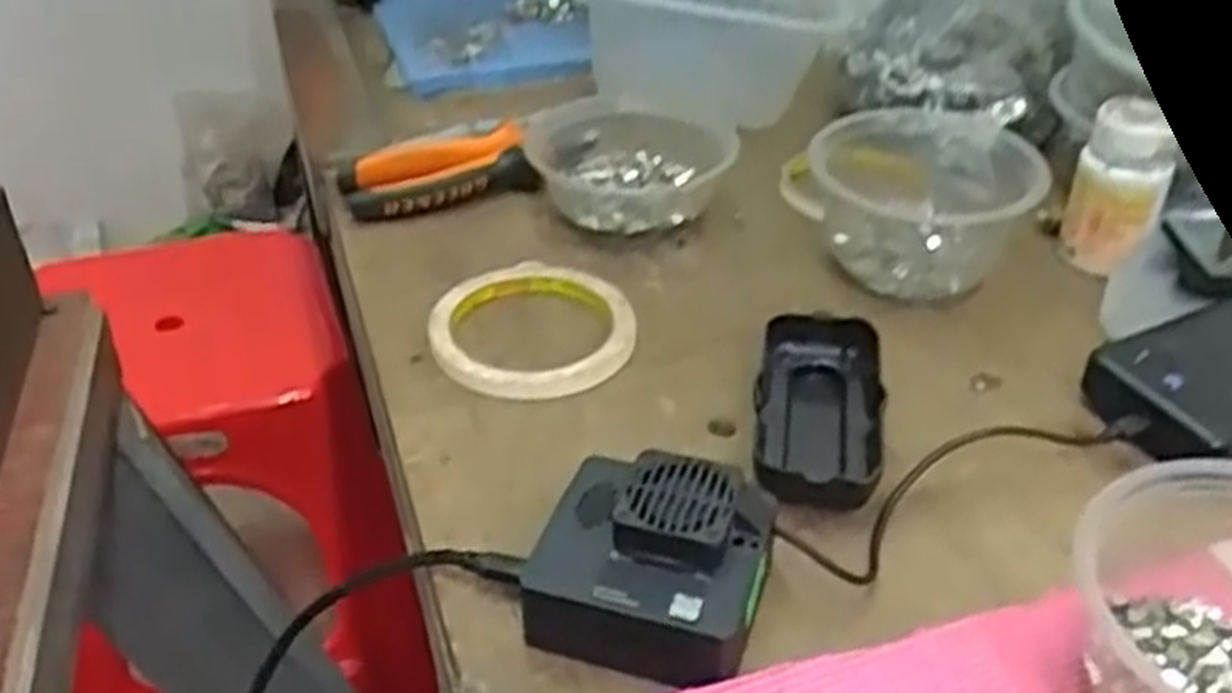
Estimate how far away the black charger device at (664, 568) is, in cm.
41.7
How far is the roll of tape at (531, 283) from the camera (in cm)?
55.5
